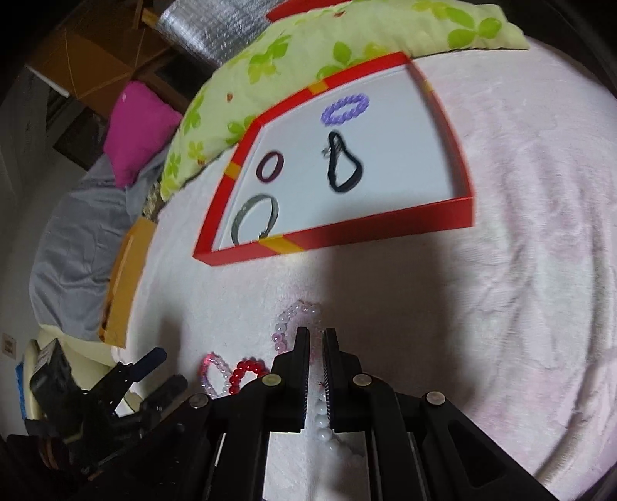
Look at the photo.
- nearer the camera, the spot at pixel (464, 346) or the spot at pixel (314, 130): The spot at pixel (464, 346).
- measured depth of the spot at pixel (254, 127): 33.5 centimeters.
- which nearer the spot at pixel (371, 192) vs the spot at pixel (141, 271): The spot at pixel (371, 192).
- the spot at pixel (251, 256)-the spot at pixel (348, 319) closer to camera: The spot at pixel (348, 319).
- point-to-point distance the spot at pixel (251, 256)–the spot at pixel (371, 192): 12.0 centimeters.
